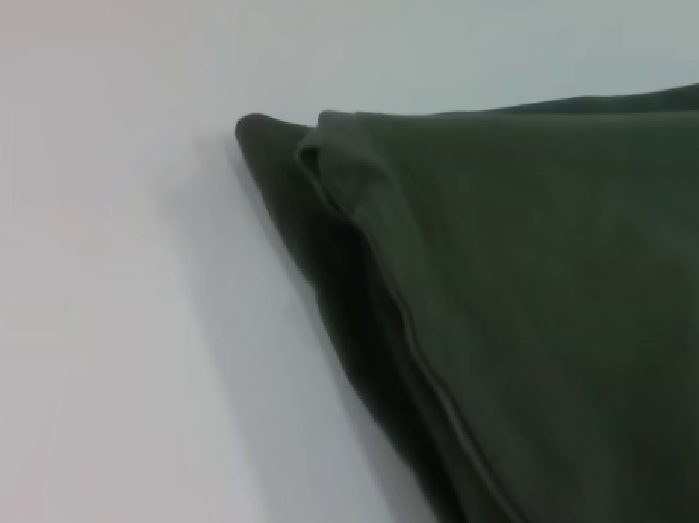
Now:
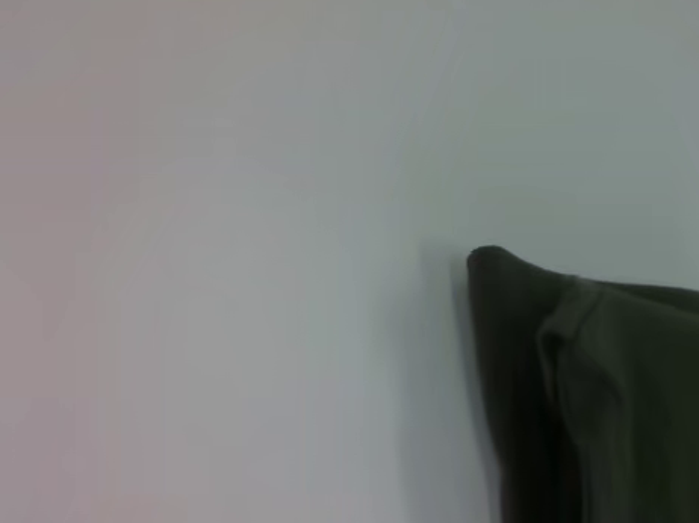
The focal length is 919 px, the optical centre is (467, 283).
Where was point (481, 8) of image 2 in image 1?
out of view
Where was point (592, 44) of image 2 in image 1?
out of view
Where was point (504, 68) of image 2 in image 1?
[193, 36]
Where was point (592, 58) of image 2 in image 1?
[283, 1]
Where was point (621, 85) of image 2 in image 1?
[320, 17]
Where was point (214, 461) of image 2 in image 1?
out of view
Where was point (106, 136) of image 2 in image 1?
out of view
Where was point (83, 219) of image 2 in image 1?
out of view
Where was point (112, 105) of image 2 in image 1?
out of view
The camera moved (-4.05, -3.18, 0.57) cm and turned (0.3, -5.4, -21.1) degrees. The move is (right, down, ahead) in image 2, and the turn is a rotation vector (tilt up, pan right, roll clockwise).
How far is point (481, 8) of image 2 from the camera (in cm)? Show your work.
In image 1: out of view, so can't triangulate
Estimated depth ≈ 33.0 cm
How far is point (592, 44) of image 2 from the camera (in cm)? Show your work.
In image 1: out of view, so can't triangulate
Estimated depth ≈ 34.8 cm
